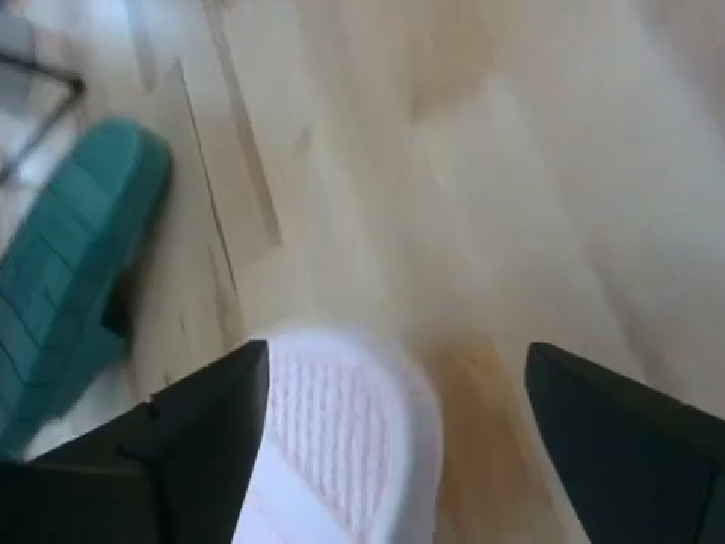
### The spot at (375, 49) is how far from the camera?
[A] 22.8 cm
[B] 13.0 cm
[A] 22.8 cm

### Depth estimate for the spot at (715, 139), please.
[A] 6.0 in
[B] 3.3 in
[A] 6.0 in

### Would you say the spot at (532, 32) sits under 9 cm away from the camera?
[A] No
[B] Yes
[A] No

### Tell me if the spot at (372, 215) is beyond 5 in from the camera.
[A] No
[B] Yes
[B] Yes

